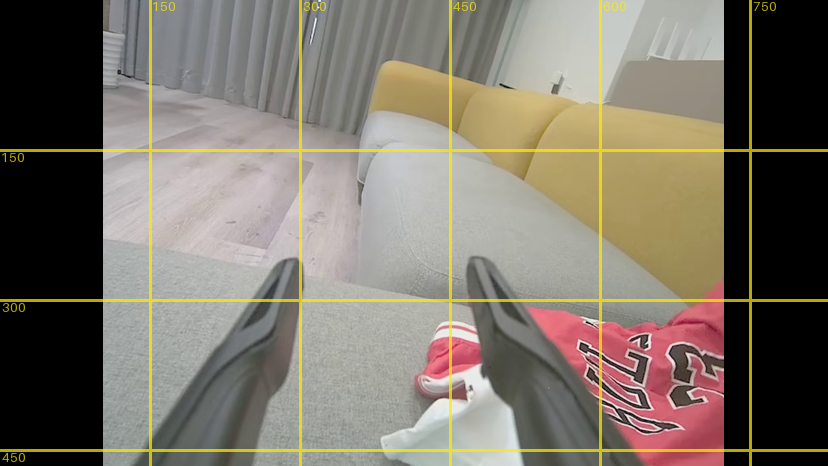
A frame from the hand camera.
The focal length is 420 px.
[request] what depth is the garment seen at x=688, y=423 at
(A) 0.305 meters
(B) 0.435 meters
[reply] A
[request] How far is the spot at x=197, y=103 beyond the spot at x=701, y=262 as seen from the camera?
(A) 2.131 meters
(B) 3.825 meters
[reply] A
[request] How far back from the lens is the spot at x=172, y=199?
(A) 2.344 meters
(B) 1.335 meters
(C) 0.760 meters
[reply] B
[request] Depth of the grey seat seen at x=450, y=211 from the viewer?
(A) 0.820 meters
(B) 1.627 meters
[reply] A
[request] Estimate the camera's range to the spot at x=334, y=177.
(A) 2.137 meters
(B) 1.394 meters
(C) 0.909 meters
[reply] A
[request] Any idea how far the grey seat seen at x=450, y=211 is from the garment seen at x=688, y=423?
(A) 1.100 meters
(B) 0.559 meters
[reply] B
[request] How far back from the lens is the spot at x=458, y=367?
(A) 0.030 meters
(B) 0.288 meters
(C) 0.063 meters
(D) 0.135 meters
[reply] B
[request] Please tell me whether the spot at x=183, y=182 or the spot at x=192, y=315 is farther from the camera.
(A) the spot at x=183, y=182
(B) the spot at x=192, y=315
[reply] A
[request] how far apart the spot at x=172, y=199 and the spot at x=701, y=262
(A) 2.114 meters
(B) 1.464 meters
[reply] B
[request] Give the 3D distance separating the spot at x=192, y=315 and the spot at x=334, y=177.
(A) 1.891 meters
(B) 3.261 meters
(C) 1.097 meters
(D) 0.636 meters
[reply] A
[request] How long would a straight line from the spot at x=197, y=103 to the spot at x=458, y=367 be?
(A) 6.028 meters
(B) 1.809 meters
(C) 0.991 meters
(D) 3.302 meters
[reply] D
